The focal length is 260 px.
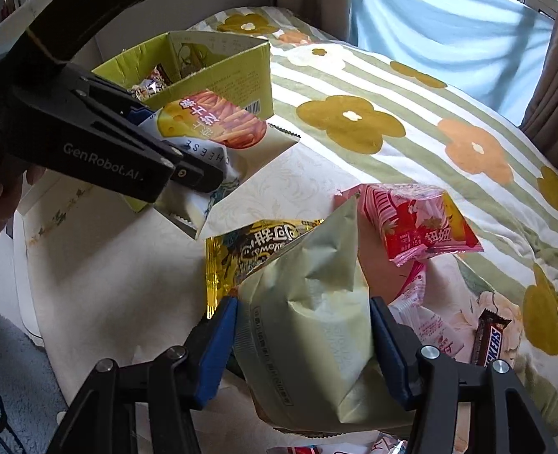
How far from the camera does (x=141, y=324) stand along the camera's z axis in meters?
0.20

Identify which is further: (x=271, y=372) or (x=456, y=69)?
(x=456, y=69)

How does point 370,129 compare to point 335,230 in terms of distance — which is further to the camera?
point 370,129

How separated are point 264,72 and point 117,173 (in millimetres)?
259

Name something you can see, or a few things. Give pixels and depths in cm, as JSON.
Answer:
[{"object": "pale gold-green snack bag", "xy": [309, 319], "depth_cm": 8.2}, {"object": "flowered green-striped quilt", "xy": [384, 118], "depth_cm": 62.1}, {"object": "carton", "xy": [225, 76], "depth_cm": 23.8}]

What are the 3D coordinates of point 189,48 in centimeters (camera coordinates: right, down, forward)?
(-16.8, -32.1, 36.2)

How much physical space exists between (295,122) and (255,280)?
1.913 ft

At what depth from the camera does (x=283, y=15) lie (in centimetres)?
104.2

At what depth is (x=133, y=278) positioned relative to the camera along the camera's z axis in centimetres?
23.1

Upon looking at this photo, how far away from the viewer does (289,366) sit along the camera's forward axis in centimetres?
8.1

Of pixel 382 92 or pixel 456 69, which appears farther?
pixel 456 69

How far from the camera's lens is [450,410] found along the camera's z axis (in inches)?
1.61

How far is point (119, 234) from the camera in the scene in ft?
0.86

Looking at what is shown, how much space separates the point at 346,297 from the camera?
0.09 metres

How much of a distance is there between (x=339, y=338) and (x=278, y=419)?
0.05m

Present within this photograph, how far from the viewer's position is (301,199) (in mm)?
266

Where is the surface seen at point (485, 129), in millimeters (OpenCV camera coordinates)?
(673, -335, 596)

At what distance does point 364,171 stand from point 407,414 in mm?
513
